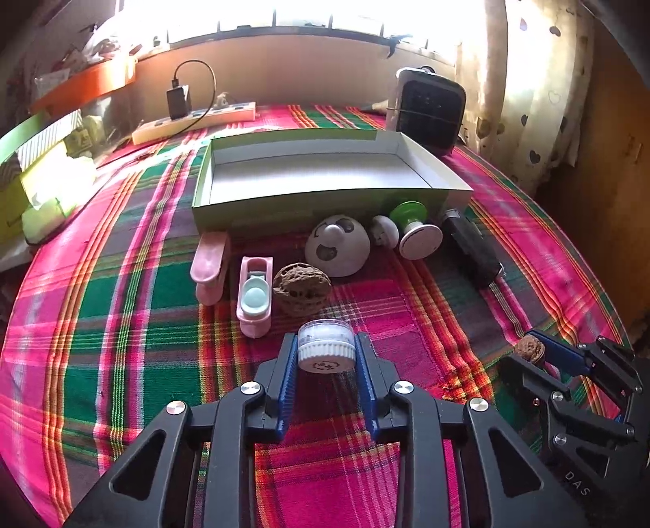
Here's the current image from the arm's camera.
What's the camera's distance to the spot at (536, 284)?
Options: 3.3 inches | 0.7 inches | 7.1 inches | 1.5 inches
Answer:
7.1 inches
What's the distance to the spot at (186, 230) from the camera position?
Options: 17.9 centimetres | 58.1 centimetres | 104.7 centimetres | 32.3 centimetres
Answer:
17.9 centimetres
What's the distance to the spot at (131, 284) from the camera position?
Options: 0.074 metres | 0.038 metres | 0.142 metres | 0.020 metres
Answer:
0.142 metres
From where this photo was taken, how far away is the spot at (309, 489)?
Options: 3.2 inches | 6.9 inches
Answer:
3.2 inches
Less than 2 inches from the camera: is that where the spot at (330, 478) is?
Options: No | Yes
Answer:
No
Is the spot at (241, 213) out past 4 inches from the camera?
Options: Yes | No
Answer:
Yes
